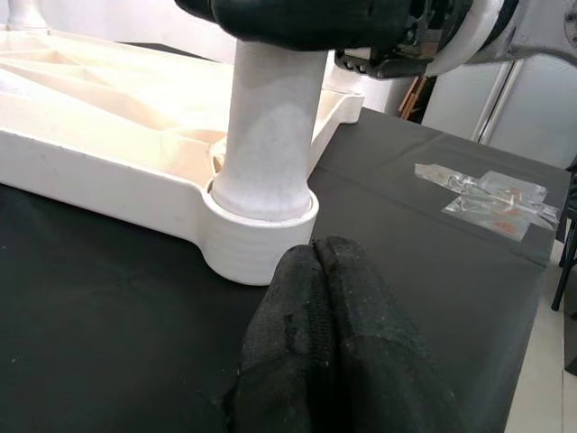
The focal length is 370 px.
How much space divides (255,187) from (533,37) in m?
0.15

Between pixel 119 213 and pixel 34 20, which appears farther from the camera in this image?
pixel 34 20

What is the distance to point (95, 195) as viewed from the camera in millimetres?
219

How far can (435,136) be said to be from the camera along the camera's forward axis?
1.771ft

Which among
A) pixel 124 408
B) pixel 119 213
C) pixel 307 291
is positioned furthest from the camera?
pixel 119 213

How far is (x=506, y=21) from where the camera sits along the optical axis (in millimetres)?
173

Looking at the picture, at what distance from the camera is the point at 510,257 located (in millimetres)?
270

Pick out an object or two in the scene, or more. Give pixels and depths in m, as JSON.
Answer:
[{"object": "socket", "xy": [257, 238], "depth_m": 0.180}]

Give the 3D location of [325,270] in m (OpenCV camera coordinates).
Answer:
(0.007, 0.011, 0.076)

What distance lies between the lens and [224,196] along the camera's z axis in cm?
18.0

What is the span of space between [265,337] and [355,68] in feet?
0.52

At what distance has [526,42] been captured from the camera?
178 mm

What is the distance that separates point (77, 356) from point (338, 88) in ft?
1.43

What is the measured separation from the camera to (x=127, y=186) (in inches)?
8.16

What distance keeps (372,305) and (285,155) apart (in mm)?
114

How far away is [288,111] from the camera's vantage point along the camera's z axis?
155 millimetres

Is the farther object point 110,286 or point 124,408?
point 110,286

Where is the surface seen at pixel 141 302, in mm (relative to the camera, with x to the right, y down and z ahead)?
(-74, 43, 178)
